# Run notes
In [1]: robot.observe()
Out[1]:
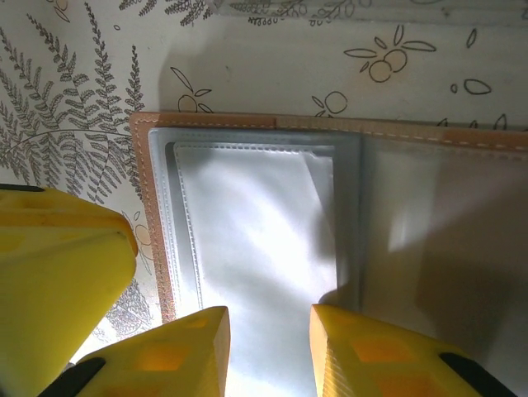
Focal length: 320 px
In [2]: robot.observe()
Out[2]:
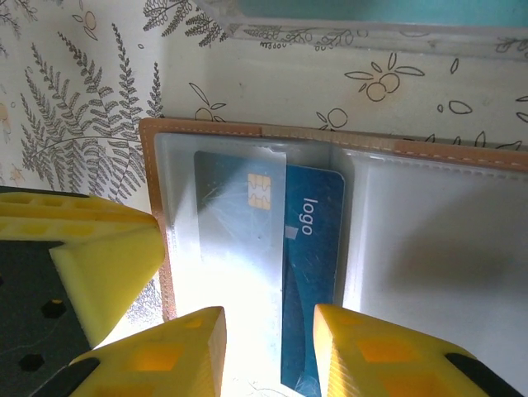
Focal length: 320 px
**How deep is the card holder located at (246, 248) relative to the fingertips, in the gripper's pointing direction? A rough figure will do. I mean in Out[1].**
2 centimetres forward.

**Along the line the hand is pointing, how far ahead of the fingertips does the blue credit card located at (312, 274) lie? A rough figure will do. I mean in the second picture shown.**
Looks like 1 centimetre.

